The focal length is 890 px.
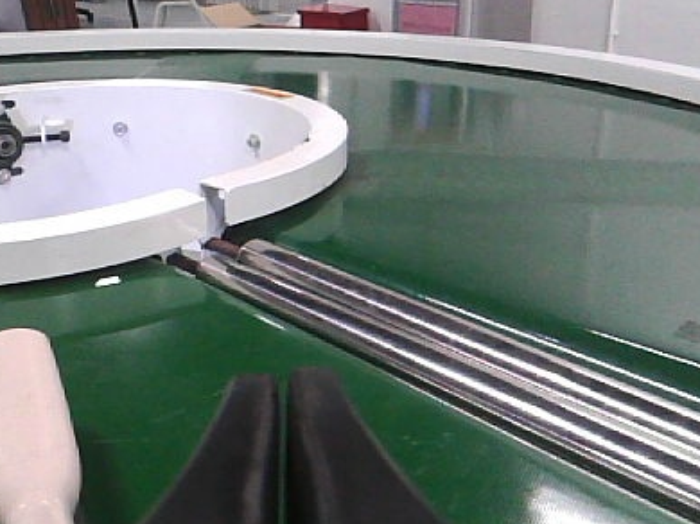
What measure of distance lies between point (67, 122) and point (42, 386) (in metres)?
0.805

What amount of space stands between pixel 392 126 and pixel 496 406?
65.0 centimetres

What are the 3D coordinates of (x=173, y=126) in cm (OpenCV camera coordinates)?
(-22.8, -17.5, 112.4)

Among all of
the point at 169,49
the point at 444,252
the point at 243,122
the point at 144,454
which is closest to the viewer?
the point at 144,454

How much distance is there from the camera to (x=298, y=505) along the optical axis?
96mm

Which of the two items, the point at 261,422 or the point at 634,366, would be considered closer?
the point at 261,422

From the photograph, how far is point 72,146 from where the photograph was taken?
1.128m

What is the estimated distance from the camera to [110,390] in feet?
1.624

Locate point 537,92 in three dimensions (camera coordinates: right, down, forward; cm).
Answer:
(26.5, -24.1, 127.6)

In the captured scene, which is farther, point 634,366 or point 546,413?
point 634,366

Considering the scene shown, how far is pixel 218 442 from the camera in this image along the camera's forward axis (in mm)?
100

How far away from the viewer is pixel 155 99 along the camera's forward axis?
1.126 m

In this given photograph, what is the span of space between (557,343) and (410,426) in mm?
136

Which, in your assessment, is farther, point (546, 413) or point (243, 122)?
point (243, 122)

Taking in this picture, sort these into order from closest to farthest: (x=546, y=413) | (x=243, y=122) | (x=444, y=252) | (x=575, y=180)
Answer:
(x=546, y=413)
(x=444, y=252)
(x=575, y=180)
(x=243, y=122)

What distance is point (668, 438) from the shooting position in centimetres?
46.7

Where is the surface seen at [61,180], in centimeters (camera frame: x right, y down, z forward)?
(-37.7, -10.7, 113.5)

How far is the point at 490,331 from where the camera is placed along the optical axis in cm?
57.2

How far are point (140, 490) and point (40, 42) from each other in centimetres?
138.0

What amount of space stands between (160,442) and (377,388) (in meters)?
0.126

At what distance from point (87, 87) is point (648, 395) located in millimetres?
855

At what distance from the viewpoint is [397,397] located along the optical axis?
1.624 feet

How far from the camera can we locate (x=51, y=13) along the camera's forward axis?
1999 mm
